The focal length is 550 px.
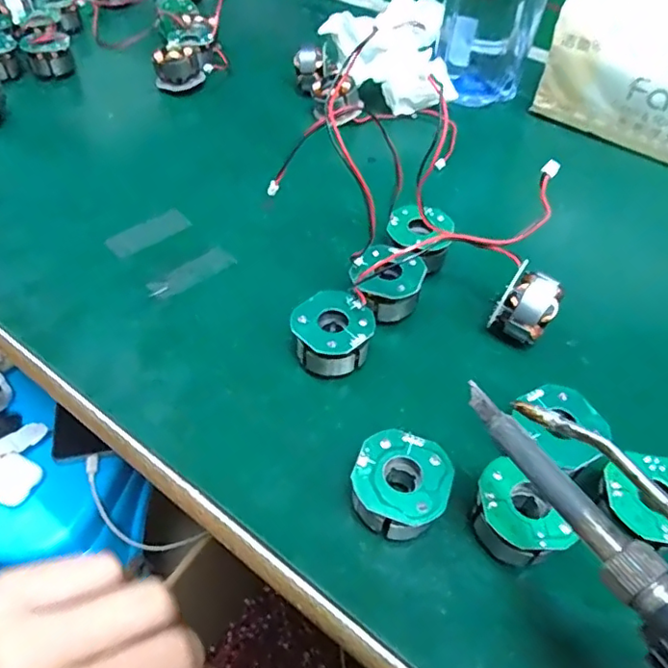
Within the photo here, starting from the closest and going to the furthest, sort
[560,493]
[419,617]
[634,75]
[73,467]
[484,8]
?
[560,493], [419,617], [634,75], [484,8], [73,467]

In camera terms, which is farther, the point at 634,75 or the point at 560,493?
the point at 634,75

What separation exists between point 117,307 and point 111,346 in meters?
0.022

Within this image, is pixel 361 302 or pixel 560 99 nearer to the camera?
pixel 361 302

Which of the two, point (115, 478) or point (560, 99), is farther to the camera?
point (115, 478)

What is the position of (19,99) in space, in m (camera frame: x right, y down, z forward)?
(-0.208, -0.155, 0.365)

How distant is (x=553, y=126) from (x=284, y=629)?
2.389 ft

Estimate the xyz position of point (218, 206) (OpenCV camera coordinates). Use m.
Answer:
(-0.062, -0.069, 0.299)

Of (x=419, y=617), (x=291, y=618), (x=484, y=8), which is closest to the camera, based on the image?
(x=419, y=617)

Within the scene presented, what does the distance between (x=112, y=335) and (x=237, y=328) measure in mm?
52

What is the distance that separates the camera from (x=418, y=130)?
38.1cm

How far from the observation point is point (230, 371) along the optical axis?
0.744 ft

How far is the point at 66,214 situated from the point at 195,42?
176 mm

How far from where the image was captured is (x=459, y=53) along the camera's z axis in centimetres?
38.2

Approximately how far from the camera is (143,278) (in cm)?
25.9

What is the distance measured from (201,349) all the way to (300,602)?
0.353 feet

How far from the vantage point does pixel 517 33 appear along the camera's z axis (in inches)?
14.12

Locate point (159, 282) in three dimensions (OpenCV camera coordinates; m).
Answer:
(-0.082, -0.024, 0.258)

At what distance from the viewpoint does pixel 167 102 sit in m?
0.373

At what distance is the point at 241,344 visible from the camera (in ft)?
0.778

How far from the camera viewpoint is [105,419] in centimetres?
21.1

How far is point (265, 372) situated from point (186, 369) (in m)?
0.032

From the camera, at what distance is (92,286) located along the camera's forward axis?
0.252m
